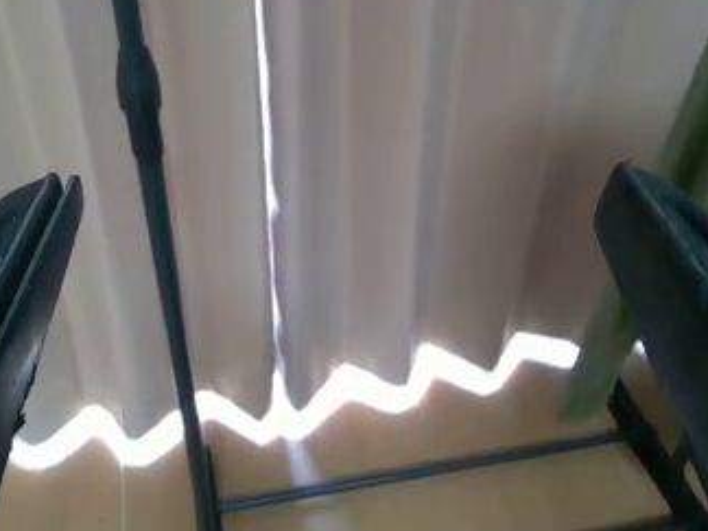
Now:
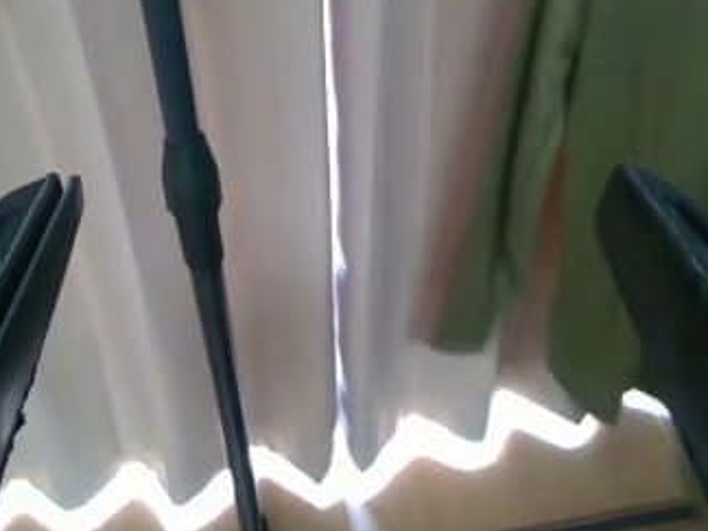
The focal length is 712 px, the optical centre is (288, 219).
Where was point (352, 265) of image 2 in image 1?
[284, 208]
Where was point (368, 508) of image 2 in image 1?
[303, 443]
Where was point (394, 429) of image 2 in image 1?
[327, 376]
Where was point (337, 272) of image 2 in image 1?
[271, 215]
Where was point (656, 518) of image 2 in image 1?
[554, 450]
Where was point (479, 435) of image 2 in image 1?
[403, 382]
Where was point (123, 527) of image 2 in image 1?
[82, 462]
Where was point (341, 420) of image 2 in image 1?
[280, 364]
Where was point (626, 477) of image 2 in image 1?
[530, 417]
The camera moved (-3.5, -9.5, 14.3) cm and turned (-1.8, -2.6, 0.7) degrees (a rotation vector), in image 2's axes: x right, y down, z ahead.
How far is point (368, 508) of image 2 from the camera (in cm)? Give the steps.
In image 1: (303, 443)
Lens distortion: small
With the camera's turn undone = (303, 443) rotated by (1.8, 2.6, -0.7) degrees = (338, 419)
Shift in y = 419 - 508 = -89 px
Pixels from centre = 419 - 219 = 200 px
Depth = (focal length * move down - pixels from centre * move ahead) / shift = (712 * (-9.5) - 200 * 14.3) / (-89) = (-6764 - 2860) / (-89) = -9624 / (-89) = 108.1 cm
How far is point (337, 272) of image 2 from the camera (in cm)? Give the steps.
In image 1: (271, 215)
Lens distortion: small
With the camera's turn undone = (271, 215) rotated by (1.8, 2.6, -0.7) degrees = (303, 193)
Shift in y = 193 - 272 = -79 px
Pixels from centre = 193 - 219 = -26 px
Depth = (focal length * move down - pixels from centre * move ahead) / shift = (712 * (-9.5) - (-26) * 14.3) / (-79) = (-6764 - (-371.8)) / (-79) = -6392.2 / (-79) = 80.9 cm
